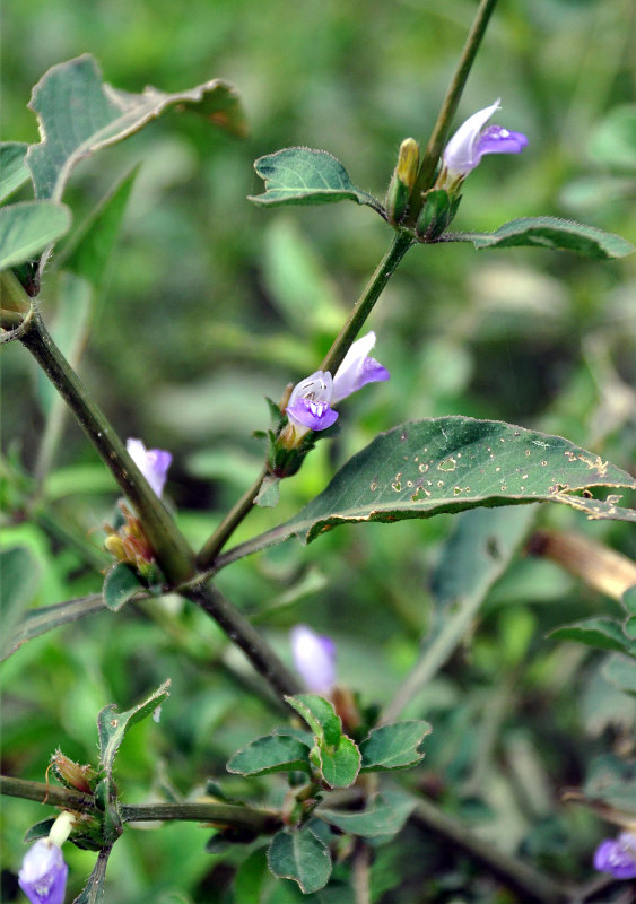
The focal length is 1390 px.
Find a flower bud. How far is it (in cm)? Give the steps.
Position in the image: (402, 181)
Edge pixels: (393, 224), (412, 138)
Span in the image = sqrt((412 - 393)**2 + (224 - 138)**2) = 88 px
True span ~ 1.3 cm
Depth = focal length * true span / span in the image = 1390 * 1.3 / 88 = 20.5 cm
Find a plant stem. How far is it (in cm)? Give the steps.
Position in the image: (332, 366)
Edge pixels: (203, 566), (407, 234)
Span in the image = sqrt((407 - 203)**2 + (566 - 234)**2) = 390 px
True span ~ 6.0 cm
Depth = focal length * true span / span in the image = 1390 * 6.0 / 390 = 21.4 cm
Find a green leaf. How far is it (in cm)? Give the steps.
Position in the image: (105, 118)
Edge pixels: (31, 147), (234, 90)
Span in the image = sqrt((234 - 31)**2 + (147 - 90)**2) = 211 px
True span ~ 3.8 cm
Depth = focal length * true span / span in the image = 1390 * 3.8 / 211 = 25.0 cm
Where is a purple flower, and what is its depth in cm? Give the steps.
Position in the image: (332, 389)
Edge pixels: (292, 424), (374, 344)
Span in the image = sqrt((374 - 292)**2 + (424 - 344)**2) = 115 px
True span ~ 1.8 cm
Depth = focal length * true span / span in the image = 1390 * 1.8 / 115 = 21.8 cm
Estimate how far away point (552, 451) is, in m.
0.21
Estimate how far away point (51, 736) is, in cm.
32.9
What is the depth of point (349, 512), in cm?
22.1
